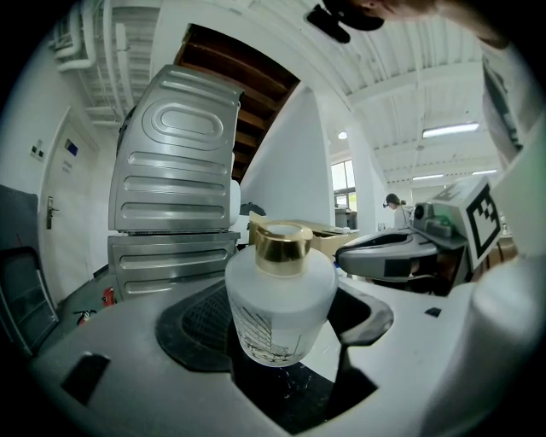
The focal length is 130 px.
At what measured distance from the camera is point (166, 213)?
36.7cm

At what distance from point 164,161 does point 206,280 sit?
478mm

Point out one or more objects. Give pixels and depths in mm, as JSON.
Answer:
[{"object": "bottle", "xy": [279, 294], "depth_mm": 61}]

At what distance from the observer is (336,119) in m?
1.463

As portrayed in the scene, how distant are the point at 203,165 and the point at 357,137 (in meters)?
1.966

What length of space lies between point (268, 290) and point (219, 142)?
616 mm

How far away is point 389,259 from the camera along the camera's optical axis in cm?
9.0

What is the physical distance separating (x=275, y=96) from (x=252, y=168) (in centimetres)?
100.9

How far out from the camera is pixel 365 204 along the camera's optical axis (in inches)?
56.48

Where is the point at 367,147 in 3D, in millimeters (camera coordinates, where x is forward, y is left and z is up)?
(1434, -1271, 965)

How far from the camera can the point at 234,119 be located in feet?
1.751

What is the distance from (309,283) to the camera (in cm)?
6.8

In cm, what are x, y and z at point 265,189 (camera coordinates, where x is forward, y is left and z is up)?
(159.9, 12.3, 35.0)

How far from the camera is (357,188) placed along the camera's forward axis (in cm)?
151.9

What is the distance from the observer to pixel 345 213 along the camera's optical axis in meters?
1.442

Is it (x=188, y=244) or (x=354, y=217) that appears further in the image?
(x=354, y=217)
